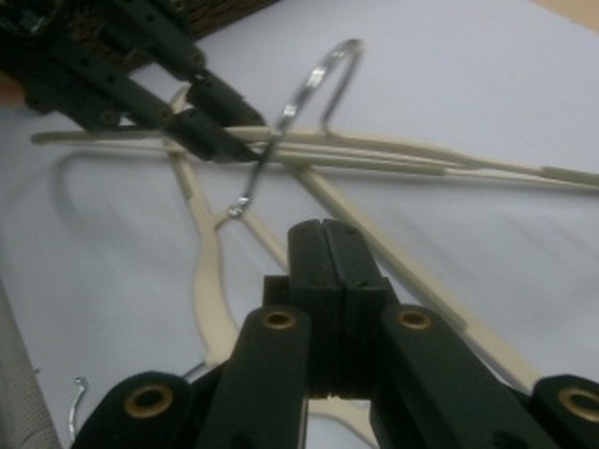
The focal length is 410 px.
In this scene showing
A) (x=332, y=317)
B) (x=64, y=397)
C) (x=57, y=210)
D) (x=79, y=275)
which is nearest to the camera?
(x=332, y=317)

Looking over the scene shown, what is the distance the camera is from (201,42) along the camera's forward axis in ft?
1.218

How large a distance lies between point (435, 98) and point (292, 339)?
30.3 cm

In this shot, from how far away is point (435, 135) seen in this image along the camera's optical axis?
0.304 meters

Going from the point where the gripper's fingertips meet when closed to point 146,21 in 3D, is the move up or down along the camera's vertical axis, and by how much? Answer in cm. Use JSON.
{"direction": "up", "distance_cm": 9.3}

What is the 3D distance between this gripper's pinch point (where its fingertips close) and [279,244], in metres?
0.149

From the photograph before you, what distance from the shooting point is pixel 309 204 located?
276mm

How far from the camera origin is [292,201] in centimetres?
27.8

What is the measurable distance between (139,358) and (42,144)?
0.651ft

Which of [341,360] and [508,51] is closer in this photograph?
[341,360]

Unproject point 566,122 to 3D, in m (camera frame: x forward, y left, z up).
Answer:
(0.307, -0.197, 0.076)

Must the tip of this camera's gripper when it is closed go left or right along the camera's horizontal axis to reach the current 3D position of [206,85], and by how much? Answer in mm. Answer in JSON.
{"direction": "left", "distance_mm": 47}

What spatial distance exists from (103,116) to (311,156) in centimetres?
15.8

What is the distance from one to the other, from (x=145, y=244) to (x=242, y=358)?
0.732 feet

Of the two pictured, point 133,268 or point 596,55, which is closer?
point 133,268

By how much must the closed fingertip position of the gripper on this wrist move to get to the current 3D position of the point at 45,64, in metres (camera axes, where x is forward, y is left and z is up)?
(0.034, 0.099, 0.066)

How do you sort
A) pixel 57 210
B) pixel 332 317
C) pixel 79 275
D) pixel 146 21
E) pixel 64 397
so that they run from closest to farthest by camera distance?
1. pixel 332 317
2. pixel 146 21
3. pixel 64 397
4. pixel 79 275
5. pixel 57 210

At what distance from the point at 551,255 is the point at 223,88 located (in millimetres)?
215

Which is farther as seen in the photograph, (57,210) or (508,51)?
(508,51)

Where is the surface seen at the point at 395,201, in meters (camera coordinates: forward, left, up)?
(0.276, -0.064, 0.016)

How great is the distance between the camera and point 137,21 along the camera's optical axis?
16.7cm

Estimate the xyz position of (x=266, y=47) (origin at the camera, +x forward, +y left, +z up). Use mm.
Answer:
(364, 30, 159)

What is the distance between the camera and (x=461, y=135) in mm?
303

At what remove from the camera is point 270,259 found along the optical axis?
0.843 ft

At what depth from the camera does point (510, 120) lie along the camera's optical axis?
310 millimetres

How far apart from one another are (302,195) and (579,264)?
0.572ft

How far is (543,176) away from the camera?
282 millimetres
